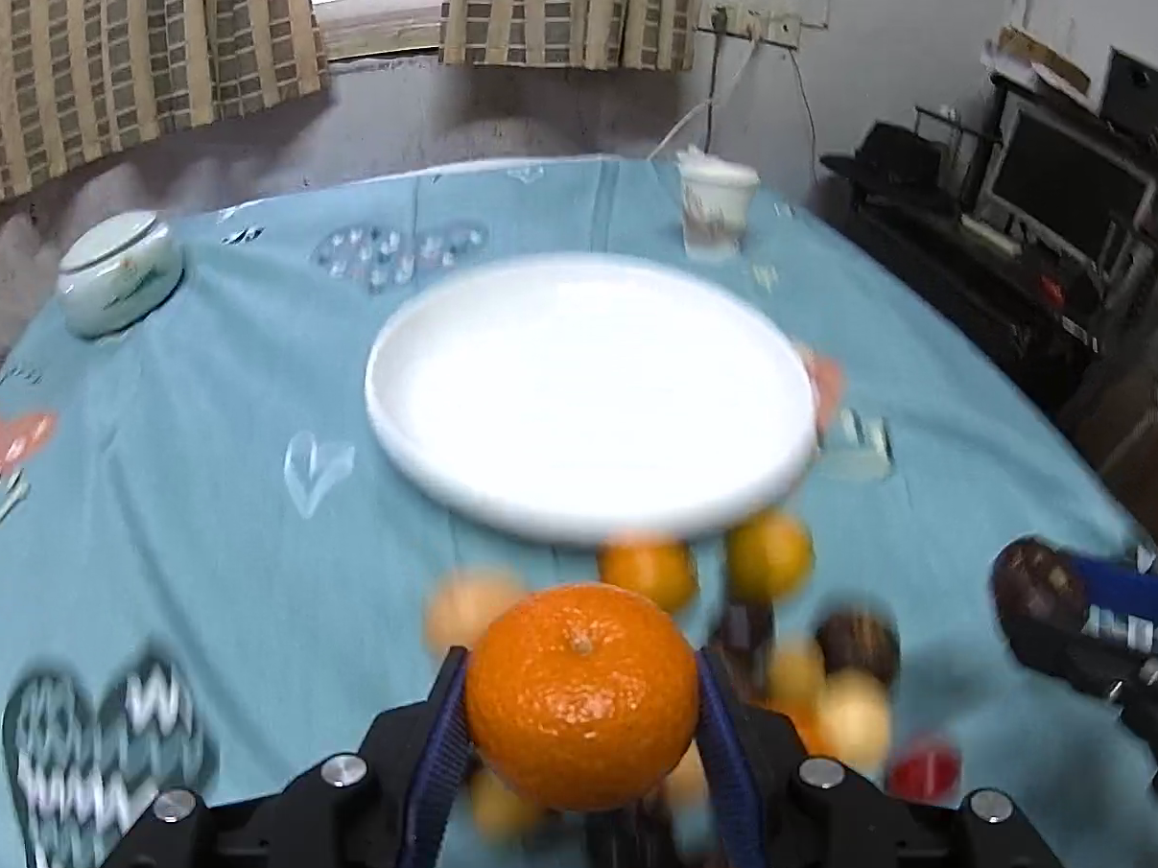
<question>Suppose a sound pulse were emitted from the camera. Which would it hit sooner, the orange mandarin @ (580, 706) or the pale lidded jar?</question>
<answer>the orange mandarin</answer>
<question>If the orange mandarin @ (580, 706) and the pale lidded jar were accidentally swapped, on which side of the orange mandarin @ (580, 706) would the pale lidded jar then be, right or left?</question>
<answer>right</answer>
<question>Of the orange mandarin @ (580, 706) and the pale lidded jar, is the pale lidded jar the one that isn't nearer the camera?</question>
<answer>yes</answer>
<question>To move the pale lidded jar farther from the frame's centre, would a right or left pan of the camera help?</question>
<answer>right</answer>
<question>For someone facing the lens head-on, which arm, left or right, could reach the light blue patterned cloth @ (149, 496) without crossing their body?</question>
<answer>right</answer>
